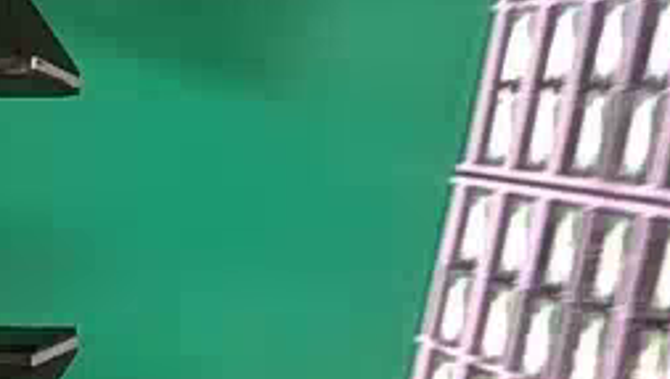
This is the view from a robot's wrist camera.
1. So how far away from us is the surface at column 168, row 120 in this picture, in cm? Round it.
35 centimeters
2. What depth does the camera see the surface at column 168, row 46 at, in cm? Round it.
35 centimeters
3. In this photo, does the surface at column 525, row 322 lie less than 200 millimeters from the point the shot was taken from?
No
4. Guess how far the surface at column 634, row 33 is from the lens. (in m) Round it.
0.47 meters
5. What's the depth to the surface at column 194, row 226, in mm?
376 millimeters
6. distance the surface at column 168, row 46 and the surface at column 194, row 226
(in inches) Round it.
5 inches
